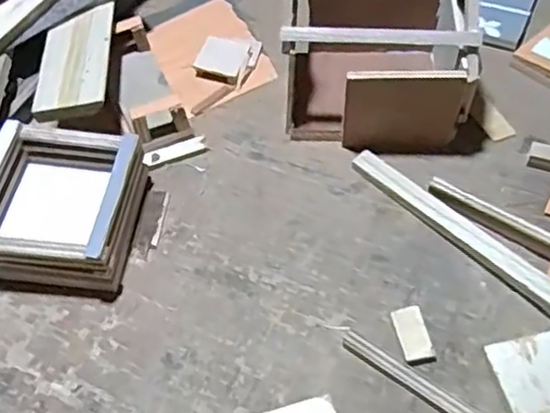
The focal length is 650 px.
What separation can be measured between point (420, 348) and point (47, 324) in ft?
1.09

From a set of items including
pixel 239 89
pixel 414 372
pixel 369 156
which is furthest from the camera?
pixel 239 89

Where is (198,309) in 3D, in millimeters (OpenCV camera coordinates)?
(-71, 94, 606)

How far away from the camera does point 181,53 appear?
2.559 ft

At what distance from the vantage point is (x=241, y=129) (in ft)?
2.39

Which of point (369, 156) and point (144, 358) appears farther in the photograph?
point (369, 156)

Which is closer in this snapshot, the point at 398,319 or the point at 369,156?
the point at 398,319

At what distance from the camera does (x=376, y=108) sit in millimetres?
651

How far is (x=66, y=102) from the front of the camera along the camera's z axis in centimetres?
64.5

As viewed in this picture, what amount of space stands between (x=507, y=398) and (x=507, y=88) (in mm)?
363

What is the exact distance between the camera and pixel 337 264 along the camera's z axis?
62.7 cm

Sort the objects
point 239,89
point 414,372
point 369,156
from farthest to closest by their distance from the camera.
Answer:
point 239,89
point 369,156
point 414,372

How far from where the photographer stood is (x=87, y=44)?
0.69 meters

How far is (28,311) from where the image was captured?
23.89 inches

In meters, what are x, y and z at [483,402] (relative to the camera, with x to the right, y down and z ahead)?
(0.167, 0.157, 0.553)

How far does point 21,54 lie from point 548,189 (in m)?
0.58

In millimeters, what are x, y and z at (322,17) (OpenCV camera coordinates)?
(52, -209, 708)

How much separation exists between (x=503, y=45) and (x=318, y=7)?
234 mm

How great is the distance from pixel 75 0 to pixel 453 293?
0.52 metres

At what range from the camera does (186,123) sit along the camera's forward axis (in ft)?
2.32

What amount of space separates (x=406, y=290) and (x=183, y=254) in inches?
8.36

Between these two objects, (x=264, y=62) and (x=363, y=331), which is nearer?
(x=363, y=331)

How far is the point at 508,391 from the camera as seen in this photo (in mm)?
546
